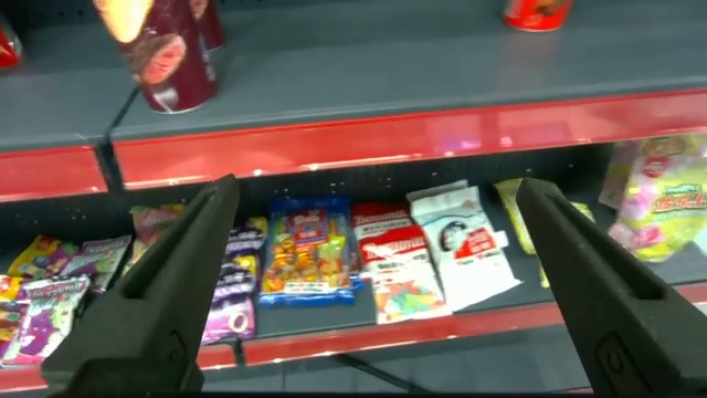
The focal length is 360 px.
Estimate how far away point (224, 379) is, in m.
0.918
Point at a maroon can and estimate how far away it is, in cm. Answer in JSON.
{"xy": [152, 28], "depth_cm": 27.4}
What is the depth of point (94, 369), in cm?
6.2
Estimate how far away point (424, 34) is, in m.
0.429
